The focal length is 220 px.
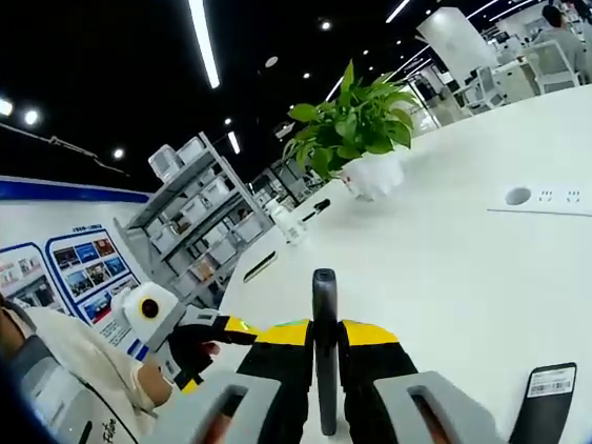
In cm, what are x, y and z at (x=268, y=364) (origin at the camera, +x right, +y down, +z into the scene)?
(-1.1, 5.1, 6.7)

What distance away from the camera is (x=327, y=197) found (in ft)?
4.016

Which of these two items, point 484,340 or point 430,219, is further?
point 430,219

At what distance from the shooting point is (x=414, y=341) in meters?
0.157

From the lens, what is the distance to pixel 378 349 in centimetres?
7.3

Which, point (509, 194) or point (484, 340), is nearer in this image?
point (484, 340)

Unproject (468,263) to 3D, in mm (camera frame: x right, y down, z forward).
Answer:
(180, 45, 179)

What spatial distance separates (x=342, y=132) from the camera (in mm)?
420

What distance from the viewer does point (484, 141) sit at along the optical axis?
367 millimetres

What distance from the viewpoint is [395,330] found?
185mm

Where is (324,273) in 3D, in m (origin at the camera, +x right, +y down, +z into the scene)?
(0.015, 0.027, 0.113)

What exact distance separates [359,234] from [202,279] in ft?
7.667

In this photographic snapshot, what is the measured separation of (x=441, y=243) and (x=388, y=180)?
335mm

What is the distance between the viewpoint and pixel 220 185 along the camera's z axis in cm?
239.5

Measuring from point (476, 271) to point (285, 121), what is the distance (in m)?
5.777

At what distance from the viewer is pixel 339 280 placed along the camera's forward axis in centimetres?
35.9

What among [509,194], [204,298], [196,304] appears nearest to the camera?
[509,194]

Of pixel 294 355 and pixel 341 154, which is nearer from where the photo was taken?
pixel 294 355

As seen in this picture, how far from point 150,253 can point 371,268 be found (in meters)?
2.944

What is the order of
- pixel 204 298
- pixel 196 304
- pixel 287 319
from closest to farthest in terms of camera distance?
pixel 287 319, pixel 196 304, pixel 204 298

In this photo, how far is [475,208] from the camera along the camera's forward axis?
0.233m

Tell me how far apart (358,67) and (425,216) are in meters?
5.853

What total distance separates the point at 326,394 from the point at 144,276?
261.4 centimetres
